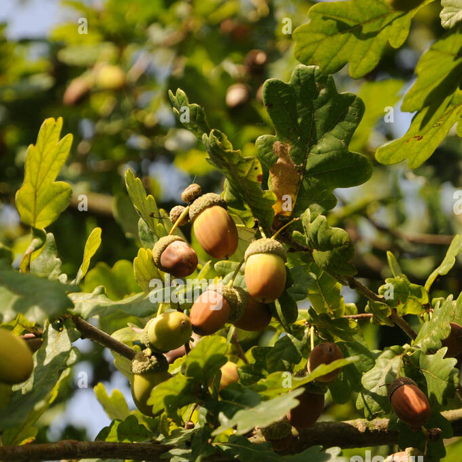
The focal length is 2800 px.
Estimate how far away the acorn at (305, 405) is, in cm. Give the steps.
Edge pixels: (321, 386), (296, 429)
Actual size: about 2.2 cm
Apparent size = sqrt((321 - 296)^2 + (429 - 386)^2) = 50 px
Distance from the camera = focal length * actual size / apparent size = 2800 * 2.2 / 50 = 123.2 cm
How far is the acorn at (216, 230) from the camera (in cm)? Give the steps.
Edge pixels: (199, 196), (228, 258)
Actual size: about 3.0 cm
Apparent size = sqrt((228 - 199)^2 + (258 - 196)^2) = 68 px
Distance from the camera = focal length * actual size / apparent size = 2800 * 3.0 / 68 = 123.5 cm
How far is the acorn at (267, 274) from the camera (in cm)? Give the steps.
Edge pixels: (265, 237), (265, 303)
Actual size: about 2.9 cm
Apparent size = 303 - 237 = 66 px
Distance from the camera = focal length * actual size / apparent size = 2800 * 2.9 / 66 = 123.0 cm
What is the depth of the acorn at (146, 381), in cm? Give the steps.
Edge pixels: (163, 354), (139, 410)
Actual size: about 2.8 cm
Apparent size = sqrt((163 - 139)^2 + (410 - 354)^2) = 61 px
Distance from the camera = focal length * actual size / apparent size = 2800 * 2.8 / 61 = 128.5 cm
